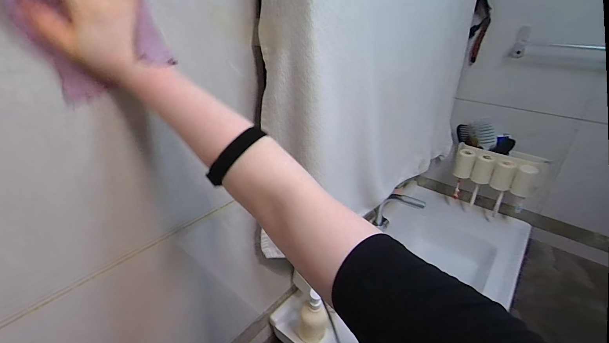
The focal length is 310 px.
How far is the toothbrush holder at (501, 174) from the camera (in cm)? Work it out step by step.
Edge pixels: (455, 158), (543, 179)
True span: about 34.9 cm
Span in the image = sqrt((543 - 455)^2 + (179 - 158)^2) = 90 px
Distance = focal length * true span / span in the image = 310 * 34.9 / 90 = 120.2 cm
